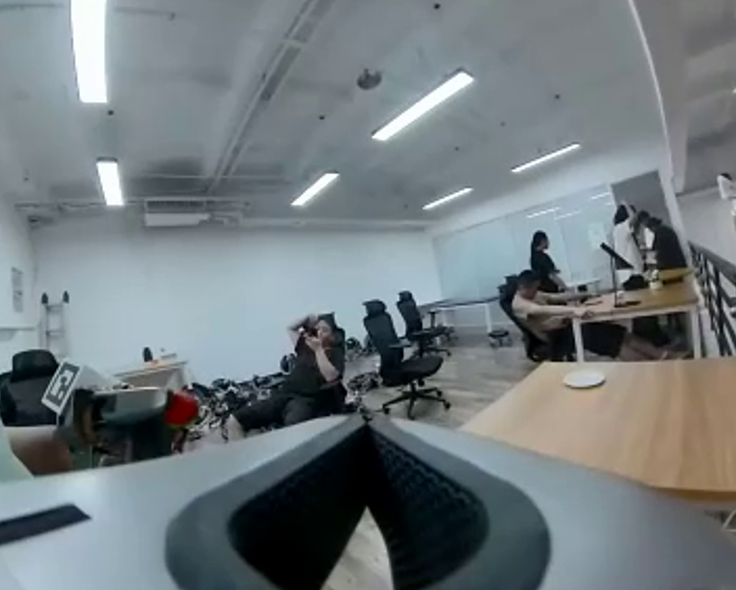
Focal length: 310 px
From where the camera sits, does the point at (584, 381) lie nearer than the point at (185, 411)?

no

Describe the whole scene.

This is an indoor office or workshop with white walls and long ceiling lights. Several people are sitting or standing around the room, with wooden desks and black office chairs. The dark and silver parts of a gripper show at the bottom of the view.

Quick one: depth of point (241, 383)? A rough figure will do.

~4.9 metres

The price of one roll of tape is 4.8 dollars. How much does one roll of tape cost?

One roll of tape costs 4.8 dollars.

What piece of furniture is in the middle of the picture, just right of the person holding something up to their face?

A black office chair.

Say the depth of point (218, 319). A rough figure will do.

~4.9 metres

